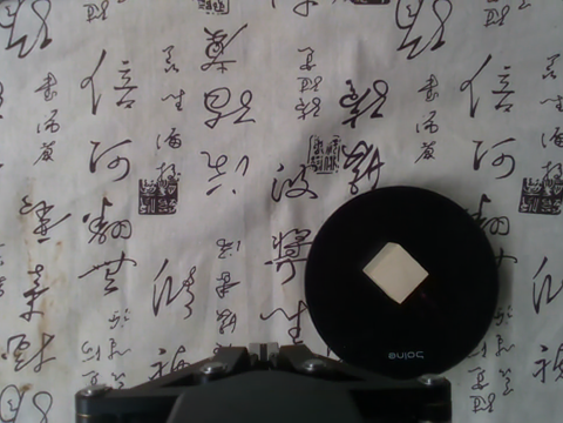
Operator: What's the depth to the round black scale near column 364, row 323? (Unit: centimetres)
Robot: That's 40.8 centimetres.
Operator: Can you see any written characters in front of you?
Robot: Yes, lots of them
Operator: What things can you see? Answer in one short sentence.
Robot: I can see a pale block on a round black disc, a light surface covered in calligraphy, and part of a black gripper.
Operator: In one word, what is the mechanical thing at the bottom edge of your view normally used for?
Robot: Gripping
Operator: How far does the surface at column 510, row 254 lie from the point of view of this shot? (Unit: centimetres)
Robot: Close to 42.8 centimetres.
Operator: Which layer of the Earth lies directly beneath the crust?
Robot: The mantle
